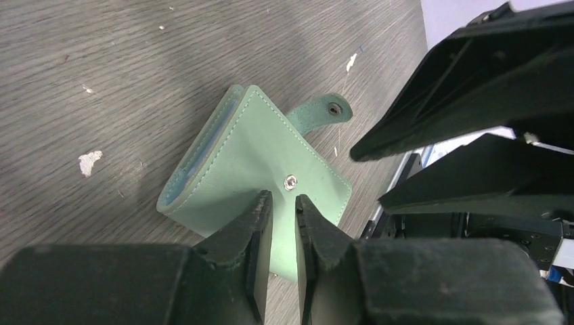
Q: How far forward must the end effector still travel before its fingertips draw even with the green card holder at 250,155, in mm? Leave out the unit.
A: 10
Q: Which side would I find the green card holder at 250,155 on relative to my fingers, left or right?
A: left
